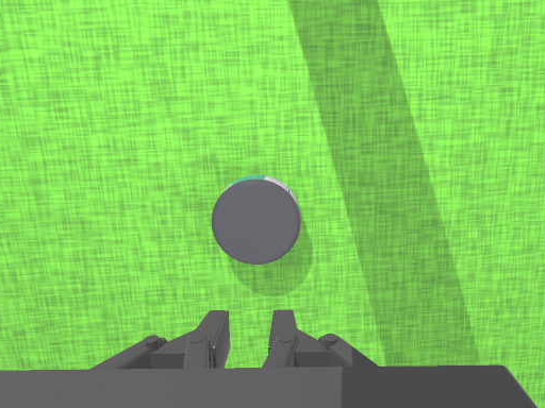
Q: Does the surface at [113, 340] lie on the left-hand or right-hand side of the gripper?
A: left
Q: Does the surface at [73, 302] lie on the left-hand or right-hand side of the gripper?
A: left
Q: Does the surface at [52, 3] lie on the left-hand or right-hand side of the gripper?
A: left
Q: Is the gripper pointing at the can tightly enough, meaning within 0.01 metres?
A: nope
